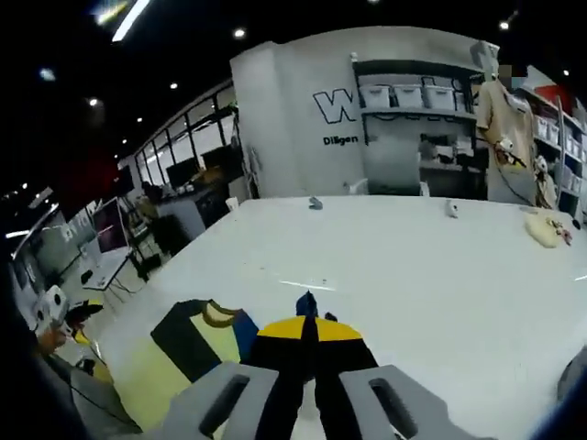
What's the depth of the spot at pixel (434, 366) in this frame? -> As far as I can tell, the spot at pixel (434, 366) is 0.3 feet from the camera.
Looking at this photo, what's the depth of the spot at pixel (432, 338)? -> The distance between the camera and the spot at pixel (432, 338) comes out to 0.4 feet.
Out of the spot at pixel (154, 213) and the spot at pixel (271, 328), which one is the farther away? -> Measured from the camera, the farther of the spot at pixel (154, 213) and the spot at pixel (271, 328) is the spot at pixel (154, 213).
